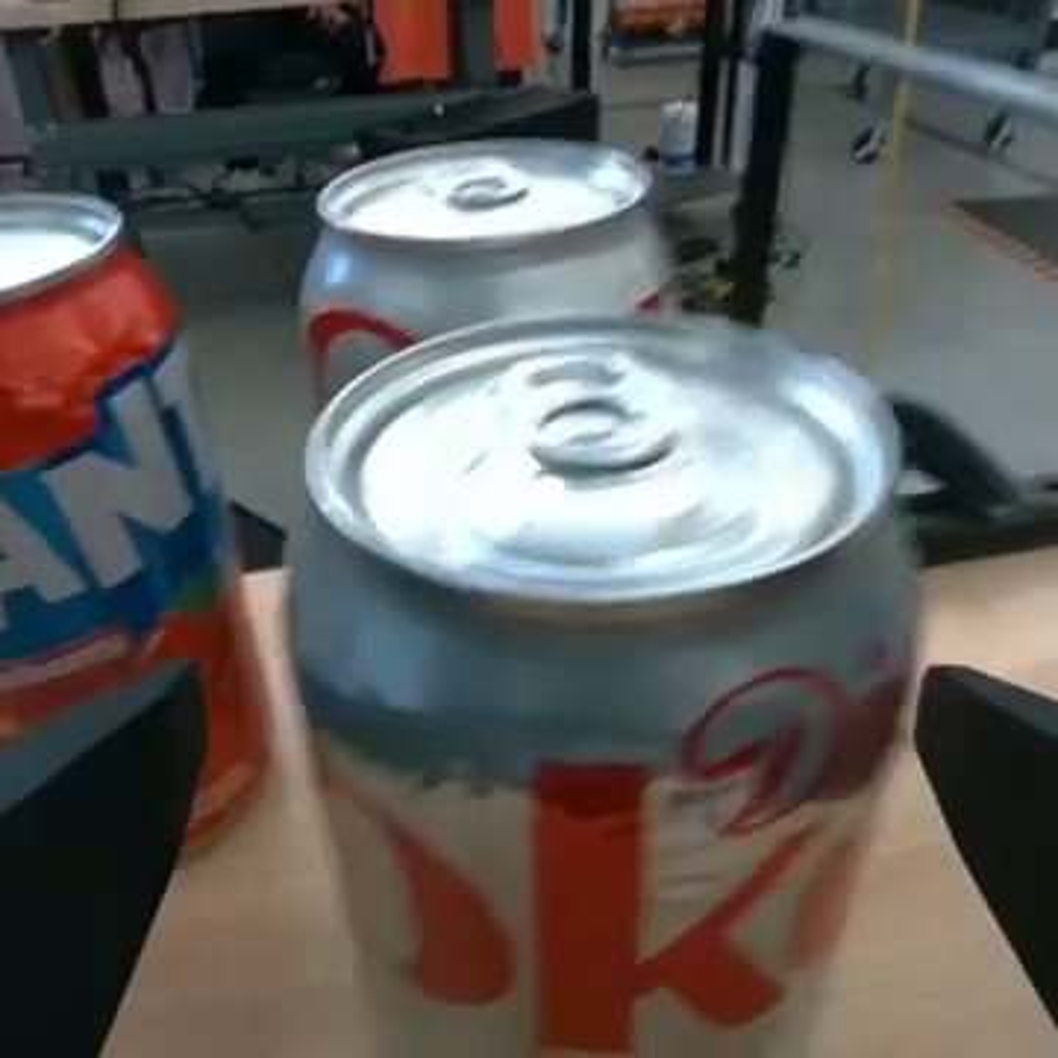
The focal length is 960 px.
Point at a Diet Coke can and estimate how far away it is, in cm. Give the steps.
Location: (492, 230)
Endpoints: (301, 292), (645, 199)
Apparent span = √((645 − 301)² + (292 − 199)²) = 356 px
True span ≈ 5.8 cm
Depth = focal length × true span / apparent span = 960 × 5.8 / 356 = 15.6 cm
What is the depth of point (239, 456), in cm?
220.5
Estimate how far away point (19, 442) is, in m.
0.140
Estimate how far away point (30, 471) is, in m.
0.143
